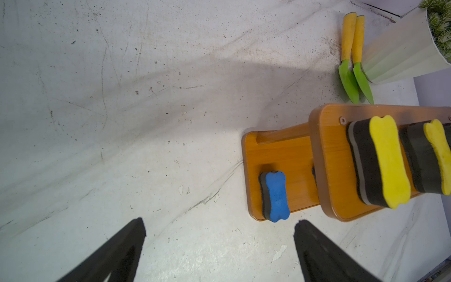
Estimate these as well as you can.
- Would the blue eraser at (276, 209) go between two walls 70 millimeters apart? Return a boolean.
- true
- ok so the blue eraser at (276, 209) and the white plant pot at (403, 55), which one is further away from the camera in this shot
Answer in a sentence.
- The white plant pot is the farther one.
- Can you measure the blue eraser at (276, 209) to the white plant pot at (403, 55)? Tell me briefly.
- Around 423 millimeters.
